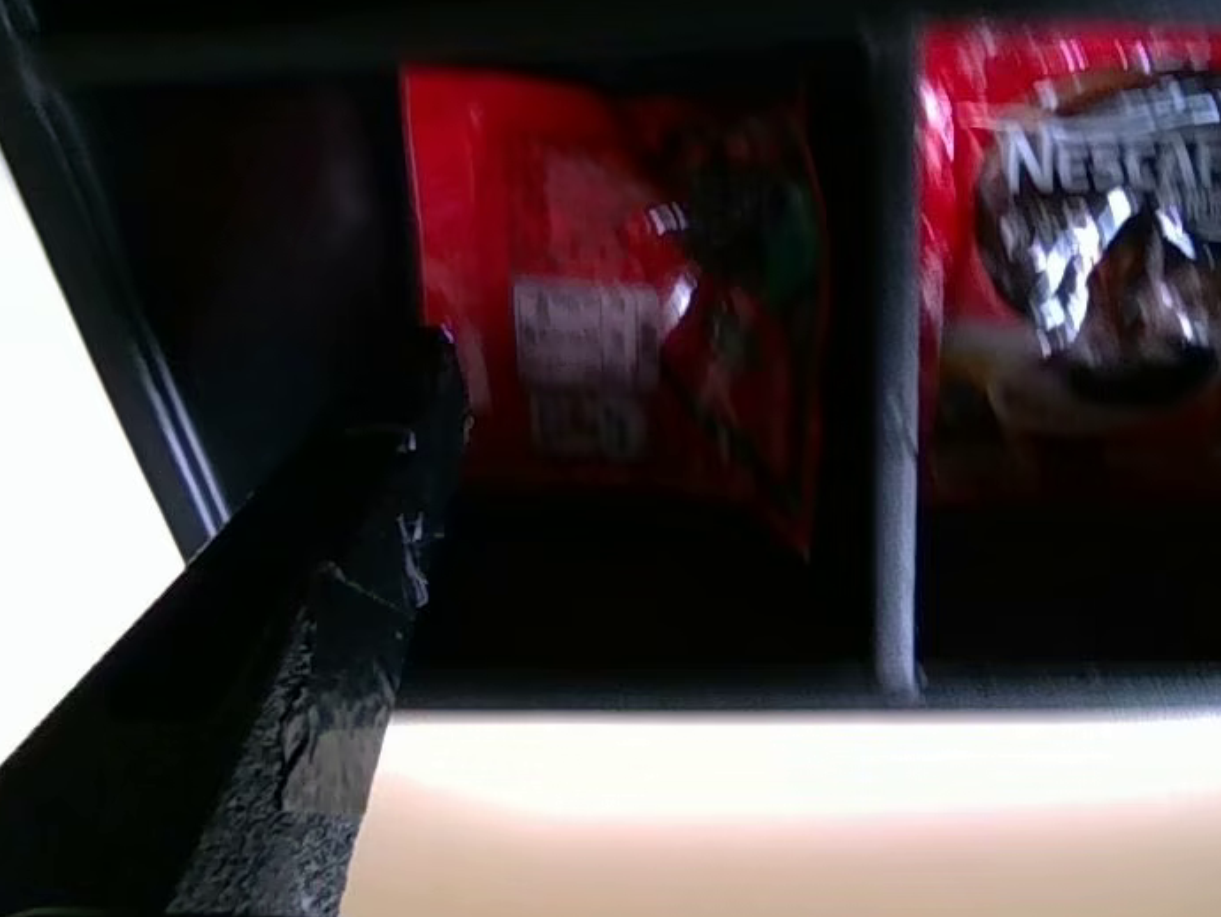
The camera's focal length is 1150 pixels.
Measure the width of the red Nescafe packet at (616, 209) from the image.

My estimate is 61 mm.

